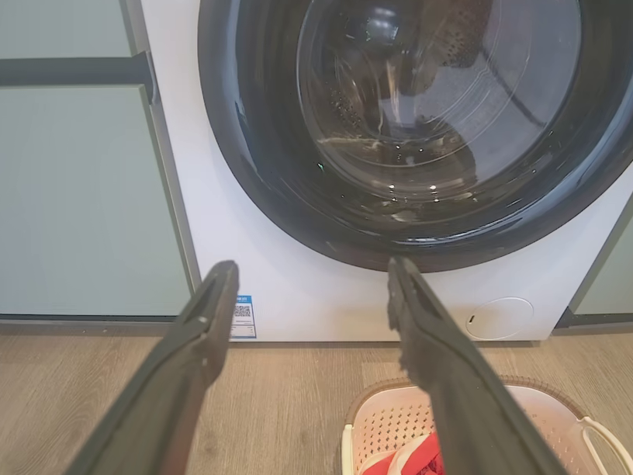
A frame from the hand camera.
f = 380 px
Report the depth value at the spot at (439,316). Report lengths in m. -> 0.082 m
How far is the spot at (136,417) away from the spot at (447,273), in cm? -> 55.7 cm
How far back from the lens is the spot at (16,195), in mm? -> 491 mm
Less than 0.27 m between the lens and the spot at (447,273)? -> no
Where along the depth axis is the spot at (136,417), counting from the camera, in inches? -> 2.4 in
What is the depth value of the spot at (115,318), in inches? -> 26.4 in
